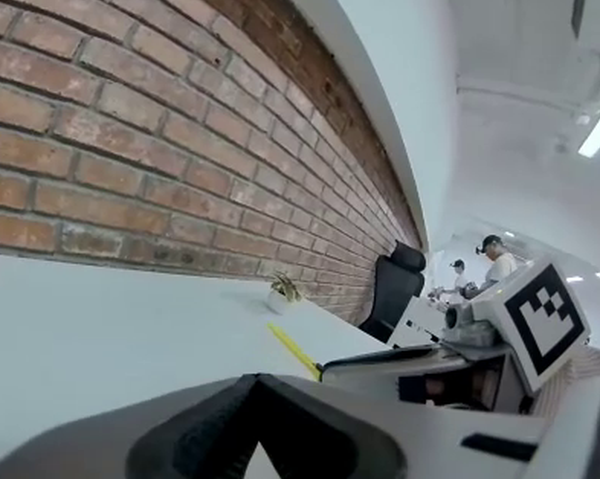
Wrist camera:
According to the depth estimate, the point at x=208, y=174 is 17.0 inches from the camera.
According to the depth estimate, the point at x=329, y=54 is 23.8 inches from the camera.
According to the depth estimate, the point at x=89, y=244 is 11.0 inches from the camera.
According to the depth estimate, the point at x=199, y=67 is 13.6 inches from the camera.
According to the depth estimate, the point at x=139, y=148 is 12.2 inches from the camera.
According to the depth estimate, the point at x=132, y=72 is 10.2 inches from the camera.
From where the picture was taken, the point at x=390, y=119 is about 30.9 inches away.
